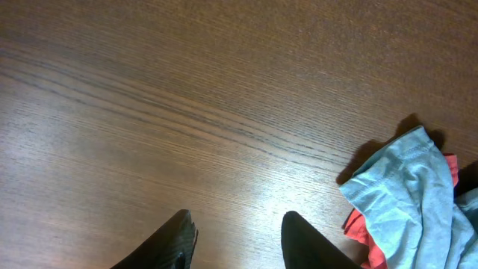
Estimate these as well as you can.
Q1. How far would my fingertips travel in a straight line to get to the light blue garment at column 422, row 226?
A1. Around 0.250 metres

